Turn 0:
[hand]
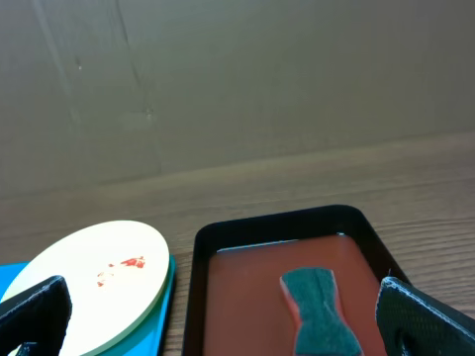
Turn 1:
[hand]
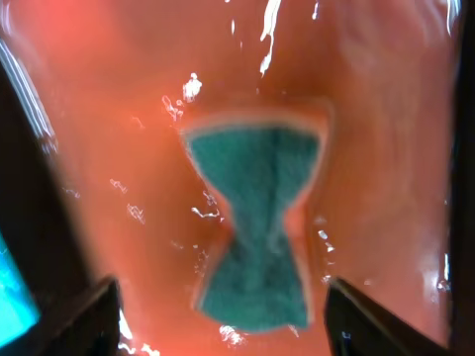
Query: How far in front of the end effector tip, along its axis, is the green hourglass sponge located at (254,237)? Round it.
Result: Approximately 3cm.
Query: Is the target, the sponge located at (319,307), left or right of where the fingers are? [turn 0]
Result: Right.
